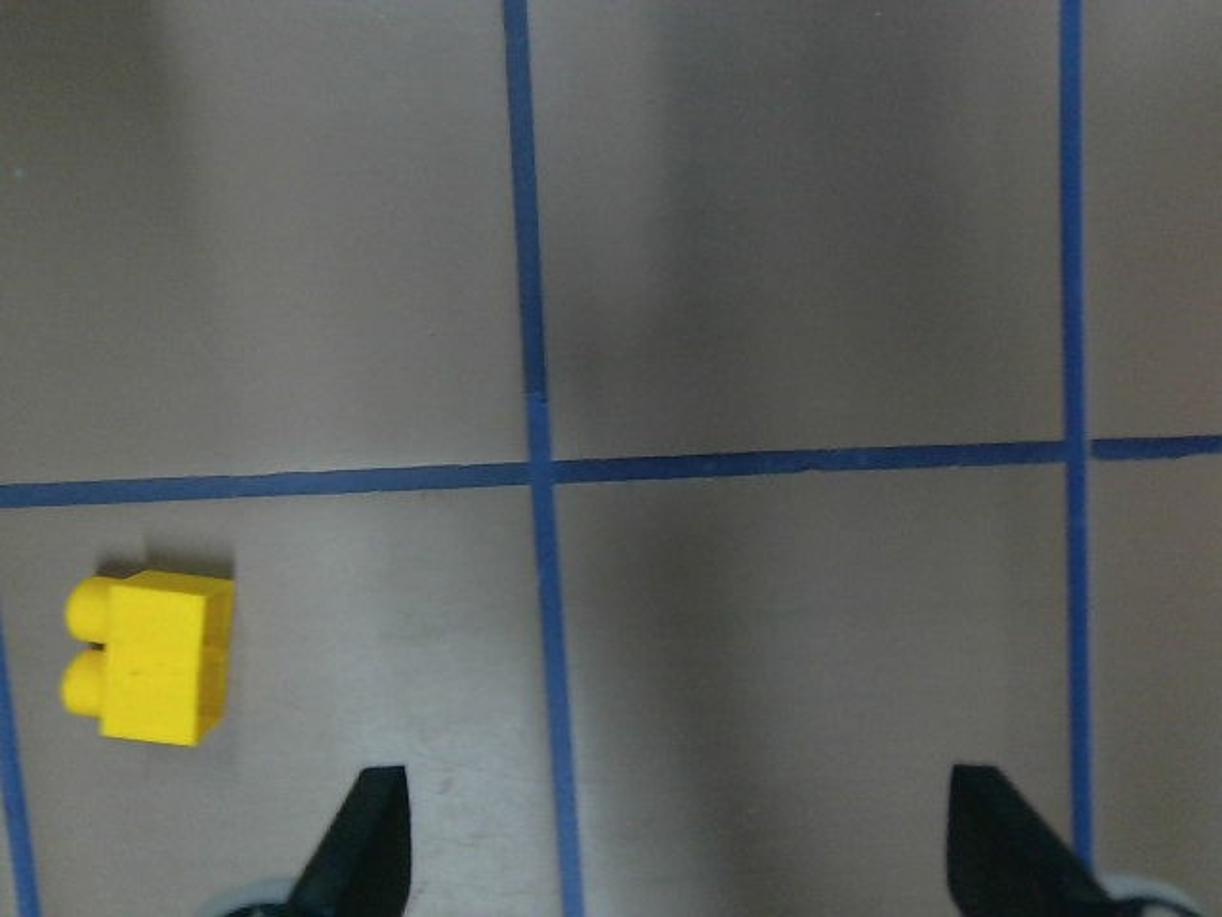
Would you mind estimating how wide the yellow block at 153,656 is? 60 mm, roughly.
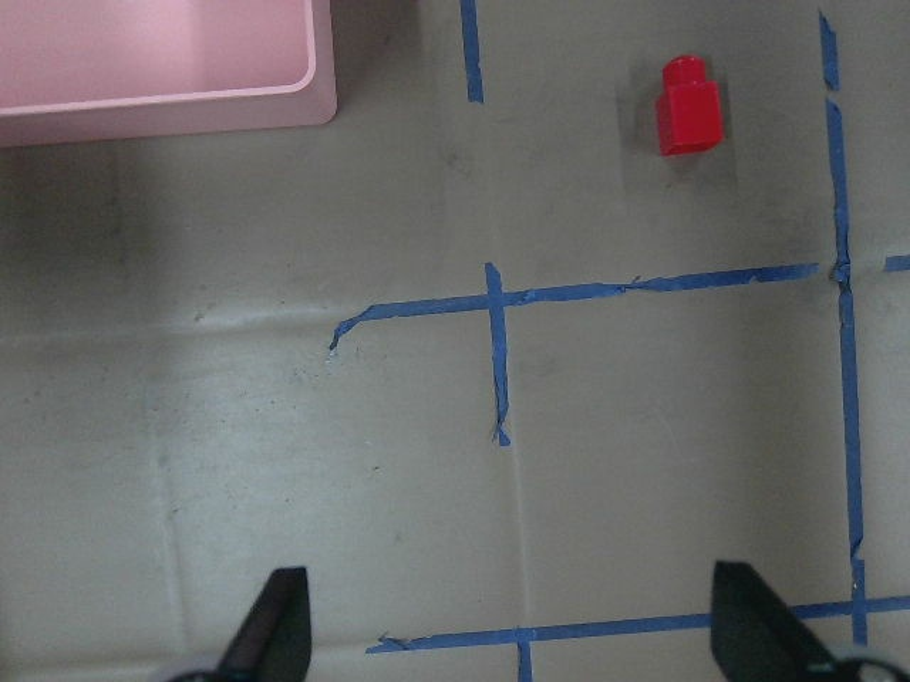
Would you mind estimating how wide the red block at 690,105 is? 39 mm, roughly.
